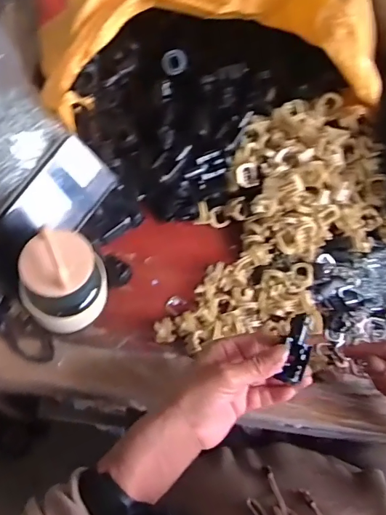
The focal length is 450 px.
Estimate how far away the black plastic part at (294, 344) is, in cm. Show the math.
Edges: (304, 313), (287, 384)
True span ~ 5.7 cm
Span in pixels = sqrt((304 - 287)**2 + (384 - 313)**2) = 73 px
Distance from the camera = focal length * true span / span in pixels = 450 * 5.7 / 73 = 35.1 cm
